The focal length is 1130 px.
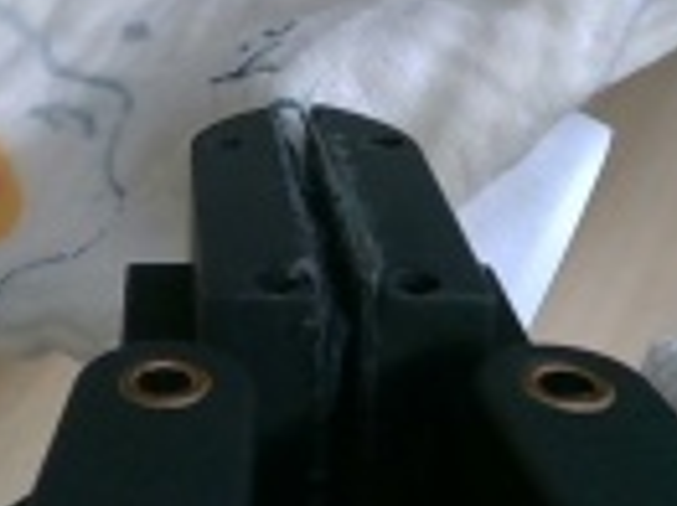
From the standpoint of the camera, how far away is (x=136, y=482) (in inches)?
2.46

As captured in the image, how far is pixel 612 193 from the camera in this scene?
295 mm

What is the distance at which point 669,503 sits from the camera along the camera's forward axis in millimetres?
64

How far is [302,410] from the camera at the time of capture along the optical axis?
0.082 meters

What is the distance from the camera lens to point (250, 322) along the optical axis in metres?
0.080

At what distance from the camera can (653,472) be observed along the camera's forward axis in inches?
2.62
